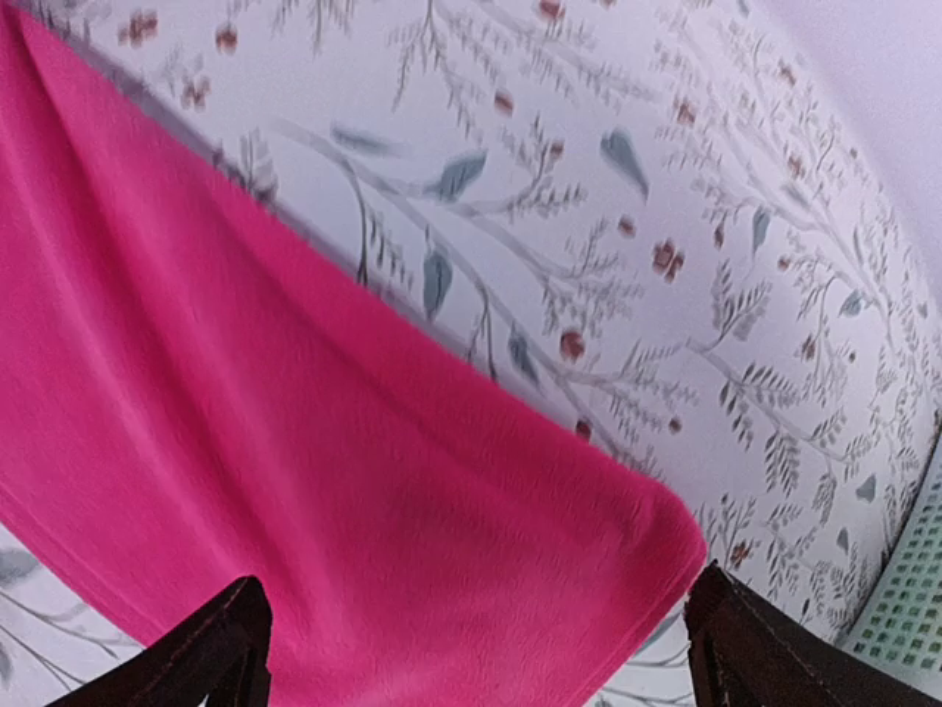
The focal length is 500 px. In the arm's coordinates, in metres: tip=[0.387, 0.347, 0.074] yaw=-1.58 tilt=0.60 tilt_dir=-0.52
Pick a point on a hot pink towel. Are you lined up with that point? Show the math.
Hot pink towel: at (221, 413)
Spot straight below the gripper: (417, 529)
Offset right in the picture ≈ -0.059 m
Offset up in the picture ≈ 0.038 m
Picture right, in the arm's axes = (cos(yaw), sin(yaw)) = (cos(-1.58), sin(-1.58)) = (-0.009, -1.000)
Picture up, in the arm's axes = (-sin(yaw), cos(yaw)) = (1.000, -0.009)
Move = offset right · picture right + offset up · picture up = -0.059 · (-0.009, -1.000) + 0.038 · (1.000, -0.009) = (0.039, 0.059) m
New position = tip + move = (0.387, 0.347) + (0.039, 0.059) = (0.426, 0.406) m
Distance to move = √(0.039² + 0.059²) = 0.071 m
Lined up (within 0.02 m)? 0.071 ≥ 0.02, so no
